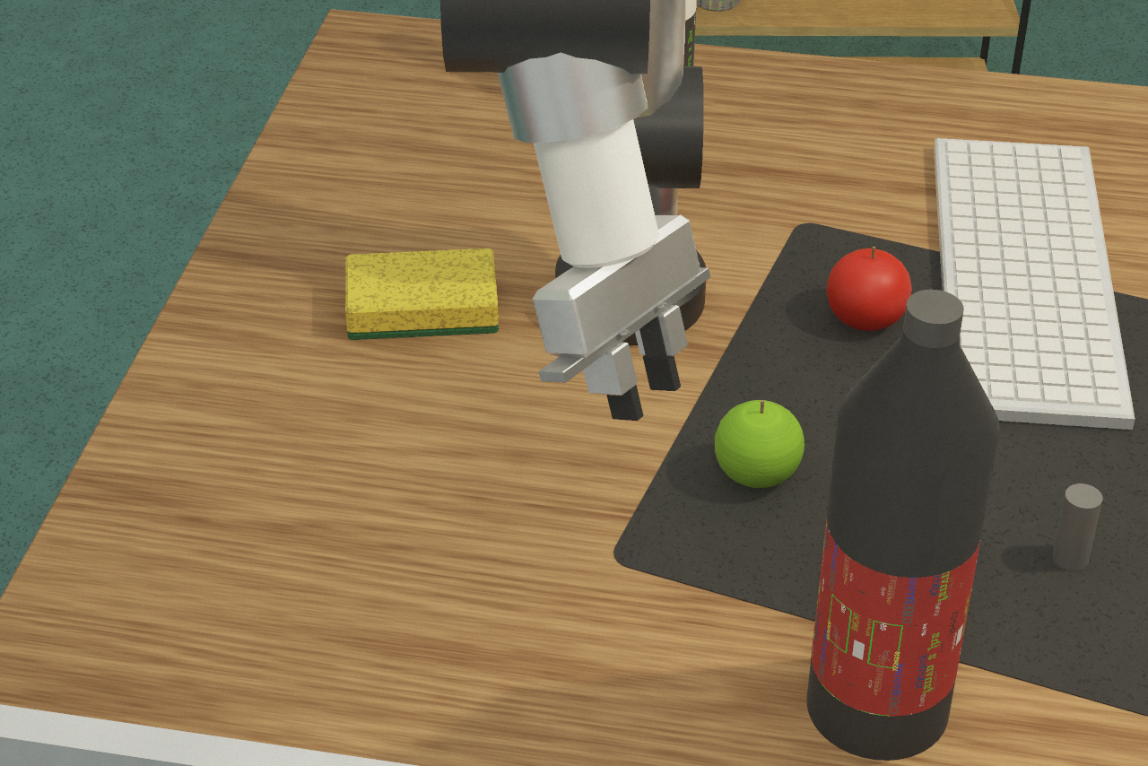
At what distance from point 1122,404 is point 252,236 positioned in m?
0.69

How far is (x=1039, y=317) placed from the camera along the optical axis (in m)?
1.55

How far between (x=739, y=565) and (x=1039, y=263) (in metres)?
0.41

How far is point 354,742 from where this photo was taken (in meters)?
1.25

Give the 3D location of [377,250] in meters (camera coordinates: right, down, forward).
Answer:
(-0.158, -0.106, 1.643)

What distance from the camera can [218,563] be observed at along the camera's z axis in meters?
1.37

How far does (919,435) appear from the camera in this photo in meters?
1.09

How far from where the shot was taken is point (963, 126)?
1.79 meters

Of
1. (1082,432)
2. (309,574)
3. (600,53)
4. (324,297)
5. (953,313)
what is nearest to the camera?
(600,53)

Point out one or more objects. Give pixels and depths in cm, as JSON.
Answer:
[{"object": "keyboard", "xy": [1032, 281], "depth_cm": 158.3}, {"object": "cylinder", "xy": [1077, 526], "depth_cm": 133.7}]

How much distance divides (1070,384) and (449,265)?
475mm

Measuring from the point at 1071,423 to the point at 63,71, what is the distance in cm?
244.6

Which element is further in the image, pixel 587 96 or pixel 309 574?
pixel 309 574

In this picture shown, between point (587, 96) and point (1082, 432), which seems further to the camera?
point (1082, 432)

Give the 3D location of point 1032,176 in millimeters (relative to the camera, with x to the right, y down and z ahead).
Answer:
(380, -171, 1696)

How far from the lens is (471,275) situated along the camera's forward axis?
1569mm

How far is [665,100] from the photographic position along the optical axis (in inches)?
56.90

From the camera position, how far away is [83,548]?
4.518ft
